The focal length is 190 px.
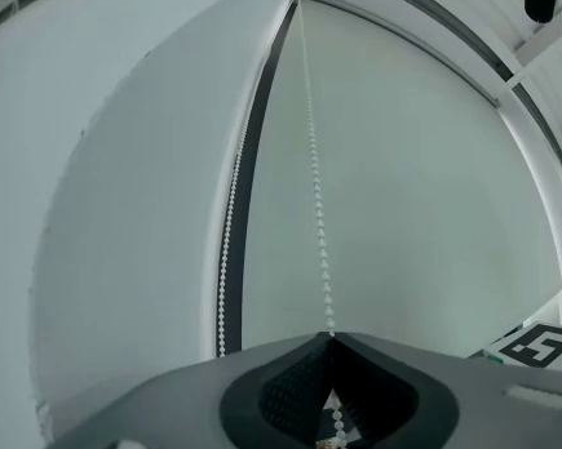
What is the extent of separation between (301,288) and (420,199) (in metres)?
0.266

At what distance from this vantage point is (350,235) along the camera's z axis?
0.248 metres

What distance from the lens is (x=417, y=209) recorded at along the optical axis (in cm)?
28.1

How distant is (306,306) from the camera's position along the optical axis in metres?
0.208

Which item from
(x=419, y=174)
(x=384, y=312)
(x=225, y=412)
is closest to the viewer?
(x=225, y=412)

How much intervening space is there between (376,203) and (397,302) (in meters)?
0.152

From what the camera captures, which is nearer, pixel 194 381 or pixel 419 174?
pixel 194 381

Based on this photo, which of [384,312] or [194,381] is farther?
[384,312]

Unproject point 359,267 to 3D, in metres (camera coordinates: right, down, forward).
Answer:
(0.101, 0.056, 0.233)

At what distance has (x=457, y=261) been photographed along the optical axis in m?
0.258

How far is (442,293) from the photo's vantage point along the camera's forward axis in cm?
23.2

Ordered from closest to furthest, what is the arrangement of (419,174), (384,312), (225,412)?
(225,412) < (384,312) < (419,174)

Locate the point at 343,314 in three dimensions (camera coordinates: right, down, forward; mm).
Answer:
(72, 109, 211)

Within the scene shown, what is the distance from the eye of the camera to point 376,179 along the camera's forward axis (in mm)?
289

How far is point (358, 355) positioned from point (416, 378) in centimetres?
2.9

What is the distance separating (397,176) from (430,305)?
0.227 m

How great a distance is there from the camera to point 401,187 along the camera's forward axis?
0.292 metres

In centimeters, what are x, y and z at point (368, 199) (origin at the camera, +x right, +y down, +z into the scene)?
(13.1, -4.0, 27.3)

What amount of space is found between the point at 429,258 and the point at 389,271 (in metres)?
0.090

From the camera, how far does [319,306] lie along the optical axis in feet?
0.684

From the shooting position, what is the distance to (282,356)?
0.243 feet

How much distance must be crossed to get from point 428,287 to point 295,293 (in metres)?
0.210
